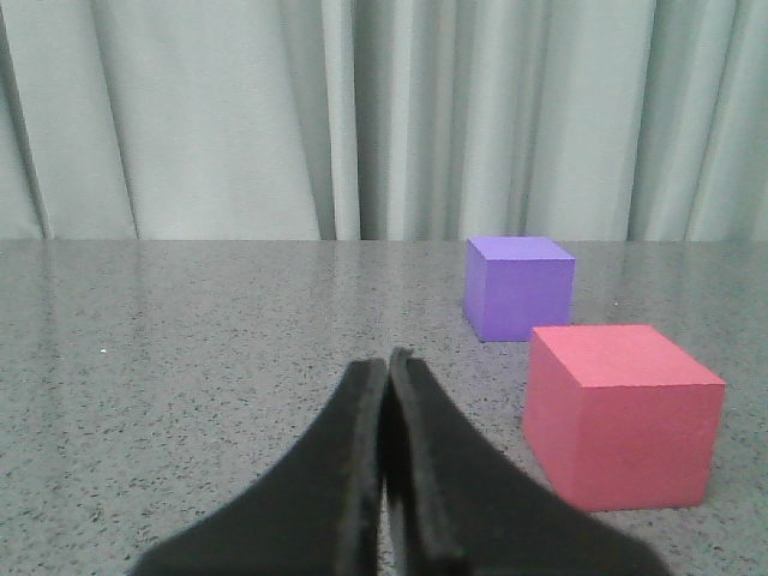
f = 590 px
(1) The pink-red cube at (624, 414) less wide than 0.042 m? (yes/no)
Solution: no
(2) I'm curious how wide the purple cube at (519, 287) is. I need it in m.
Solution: 0.079 m
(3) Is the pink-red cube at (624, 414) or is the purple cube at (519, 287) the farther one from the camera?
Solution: the purple cube
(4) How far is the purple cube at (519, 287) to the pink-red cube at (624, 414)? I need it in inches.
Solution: 6.6 in
